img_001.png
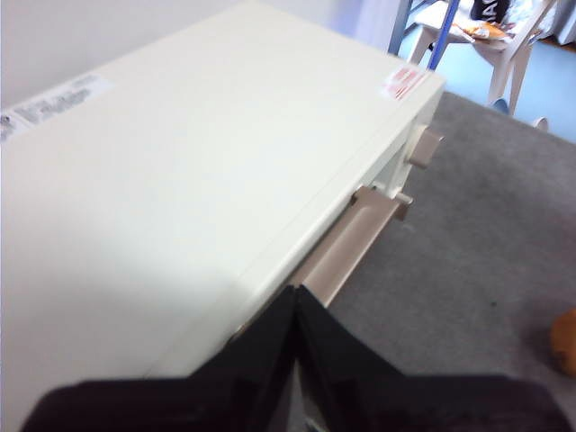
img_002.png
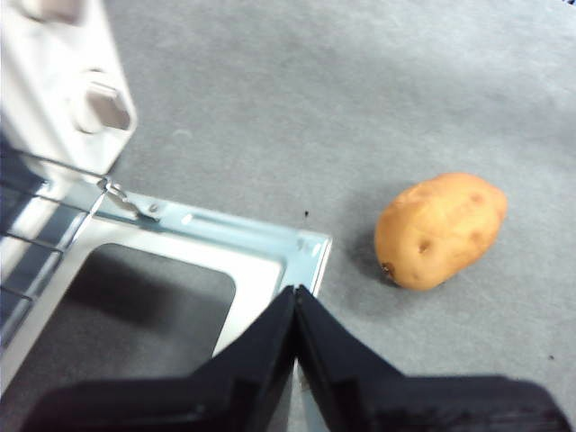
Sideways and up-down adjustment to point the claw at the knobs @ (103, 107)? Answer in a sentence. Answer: The offset is 0.11 metres left and 0.05 metres up.
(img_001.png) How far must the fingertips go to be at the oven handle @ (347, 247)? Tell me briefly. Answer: Something like 0.10 metres.
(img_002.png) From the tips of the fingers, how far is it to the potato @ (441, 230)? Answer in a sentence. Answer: I'd put it at 0.15 metres.
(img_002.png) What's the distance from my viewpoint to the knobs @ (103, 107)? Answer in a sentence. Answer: It's 0.24 metres away.
